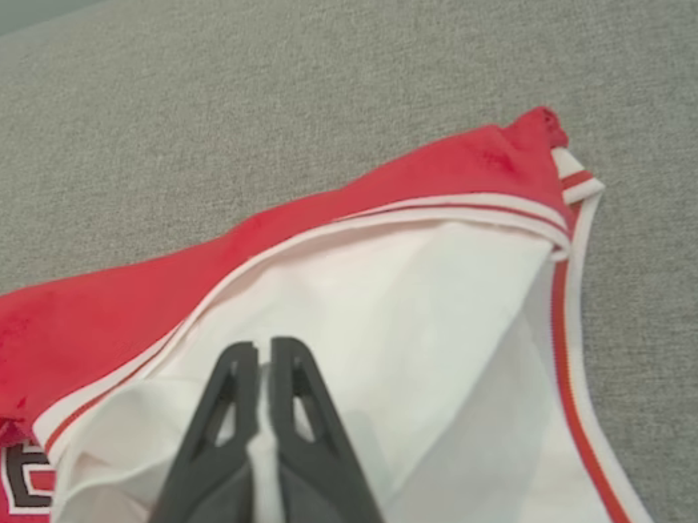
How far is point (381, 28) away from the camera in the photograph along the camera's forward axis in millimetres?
281

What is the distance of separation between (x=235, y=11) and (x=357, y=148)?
0.12 meters

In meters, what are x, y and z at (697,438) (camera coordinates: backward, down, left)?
(-0.176, 0.045, -0.086)

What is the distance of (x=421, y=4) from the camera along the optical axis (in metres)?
0.28

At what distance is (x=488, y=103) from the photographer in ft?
0.81

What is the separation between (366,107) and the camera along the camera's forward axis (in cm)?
25.9

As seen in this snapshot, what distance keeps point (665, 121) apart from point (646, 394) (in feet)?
0.30

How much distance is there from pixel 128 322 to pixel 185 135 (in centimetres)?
9.2

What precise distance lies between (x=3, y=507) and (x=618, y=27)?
10.59 inches

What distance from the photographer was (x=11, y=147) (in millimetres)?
310

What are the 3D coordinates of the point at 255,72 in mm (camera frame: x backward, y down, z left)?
(-286, -81, 41)

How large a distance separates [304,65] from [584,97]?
108 mm

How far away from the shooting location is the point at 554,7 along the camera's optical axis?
0.870ft

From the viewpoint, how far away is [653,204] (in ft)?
0.69

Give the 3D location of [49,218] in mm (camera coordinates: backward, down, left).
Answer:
(-272, -19, 130)

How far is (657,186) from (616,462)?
87 millimetres

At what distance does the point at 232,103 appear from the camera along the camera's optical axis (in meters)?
0.28

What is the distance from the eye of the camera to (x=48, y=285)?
9.40 inches
